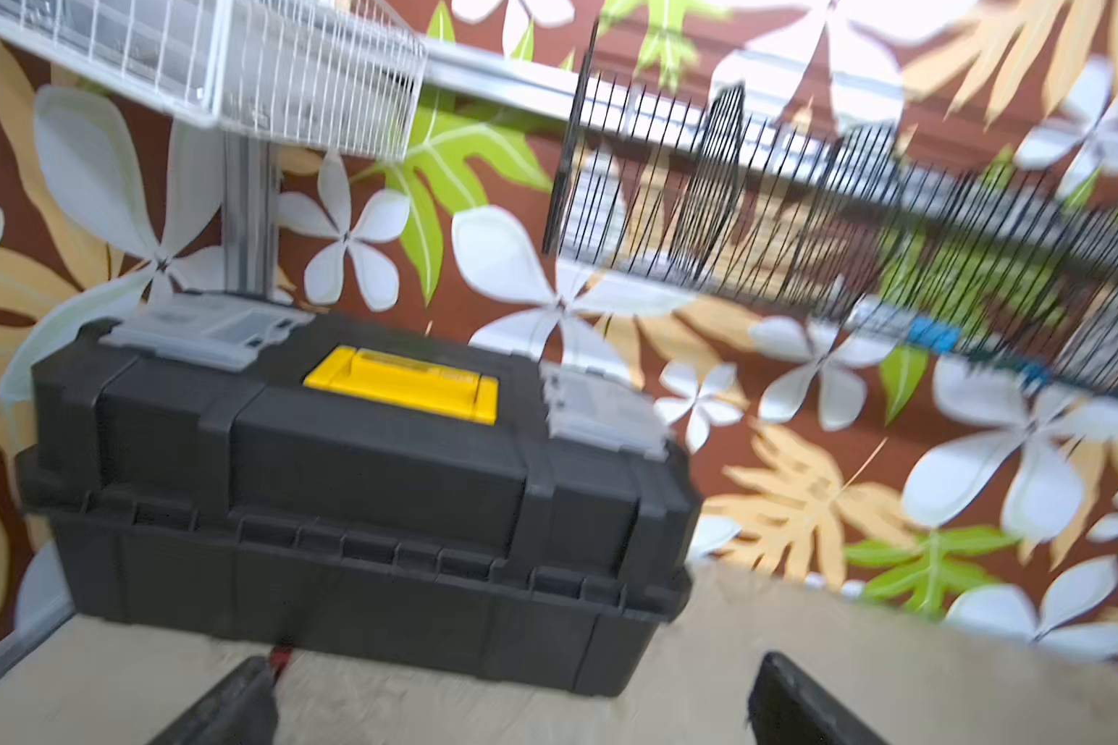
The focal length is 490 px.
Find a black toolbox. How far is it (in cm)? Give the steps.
Pixel: (257, 507)
Opposite edges: (38, 438), (689, 539)
Size in the image = sqrt((689 - 38)**2 + (539 - 438)**2) = 659 px
Actual size ~ 37.6 cm
Distance from the camera = focal length * actual size / size in the image = 490 * 37.6 / 659 = 28.0 cm
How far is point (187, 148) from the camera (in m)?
0.404
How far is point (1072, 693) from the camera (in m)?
0.490
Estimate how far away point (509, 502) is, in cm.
28.8
